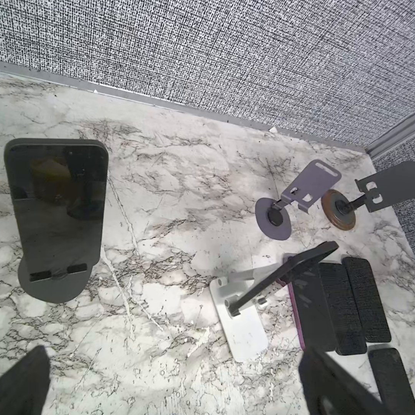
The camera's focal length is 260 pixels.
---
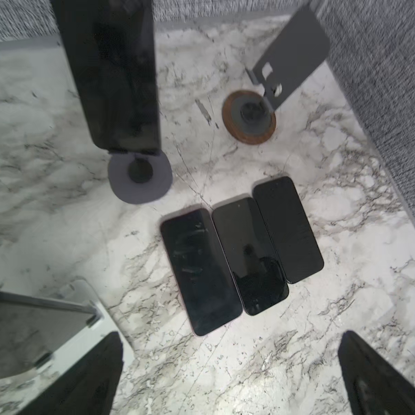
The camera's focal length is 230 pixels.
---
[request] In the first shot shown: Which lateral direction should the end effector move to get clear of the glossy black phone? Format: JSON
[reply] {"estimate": "right"}
